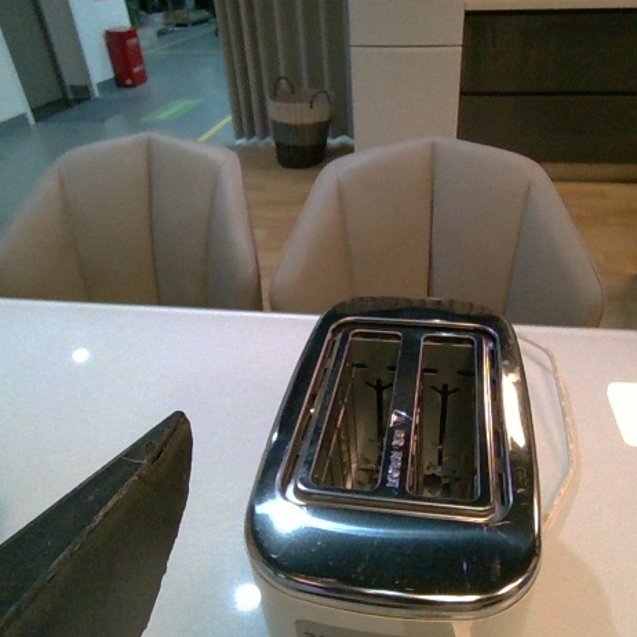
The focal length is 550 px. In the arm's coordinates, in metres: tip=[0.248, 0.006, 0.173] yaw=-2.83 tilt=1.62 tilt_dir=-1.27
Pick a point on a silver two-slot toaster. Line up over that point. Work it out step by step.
Silver two-slot toaster: at (397, 472)
Going straight down, the gripper lands: below the image
Offset right in the image ~ 0.003 m
Offset up in the image ~ 0.145 m
Image right, in the arm's axes = (cos(yaw), sin(yaw)) = (cos(-2.83), sin(-2.83)) = (-0.952, -0.307)
Image up, in the arm's axes = (-sin(yaw), cos(yaw)) = (0.307, -0.952)
Move = offset right * image right + offset up * image up = 0.003 * (-0.952, -0.307) + 0.145 * (0.307, -0.952) = (0.042, -0.139) m
Target = tip + move = (0.248, 0.006) + (0.042, -0.139) = (0.290, -0.133) m
Length of the move = sqrt(0.042**2 + (-0.139)**2) = 0.145 m
Lined up already (within 0.02 m)? 0.145 >= 0.02, so no
